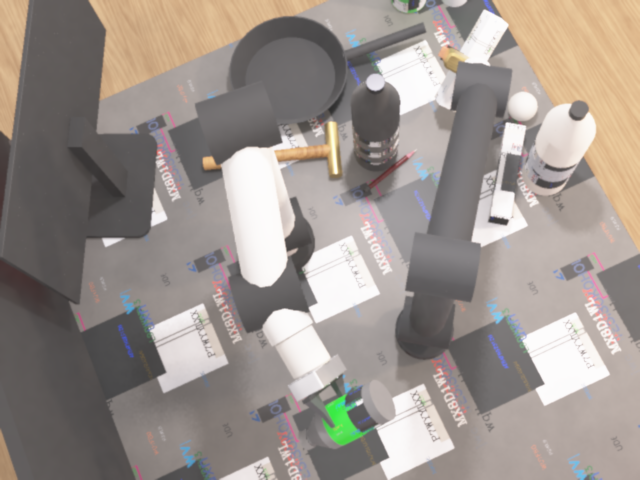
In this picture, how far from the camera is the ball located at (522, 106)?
about 5.6 ft

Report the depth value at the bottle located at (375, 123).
about 5.0 ft

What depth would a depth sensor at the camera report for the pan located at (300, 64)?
about 6.0 ft

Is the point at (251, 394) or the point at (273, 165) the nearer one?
the point at (273, 165)

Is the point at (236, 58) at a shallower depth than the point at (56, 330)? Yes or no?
no

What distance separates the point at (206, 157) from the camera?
about 5.8 ft

